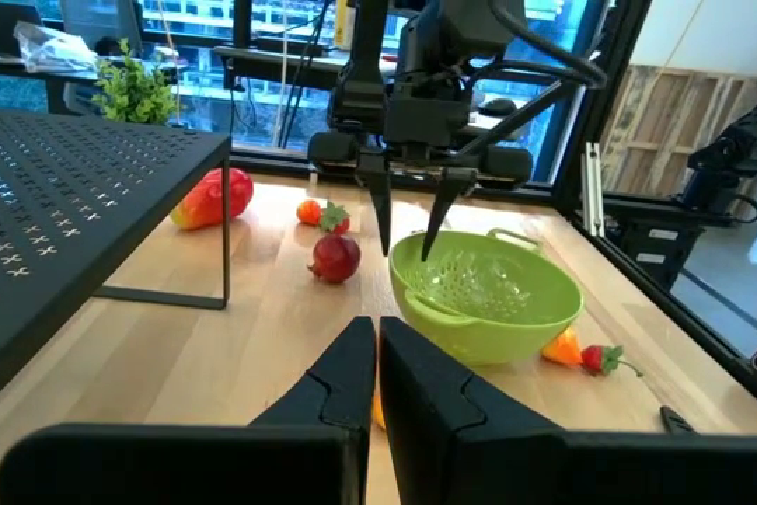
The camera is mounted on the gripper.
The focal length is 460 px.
**Jaw opening for the red fruit seen at (337, 253)? Tell me briefly.**
About 1.8 in across.

**Which sits further from the lens, the red fruit seen at (337, 253) or the strawberry seen at (334, 218)? Answer in a sentence.**
The strawberry sits farther back.

**Measure the straight-line distance from the red fruit seen at (337, 253) to the strawberry seen at (334, 218). Answer in a sentence.**
I get 4.8 in.

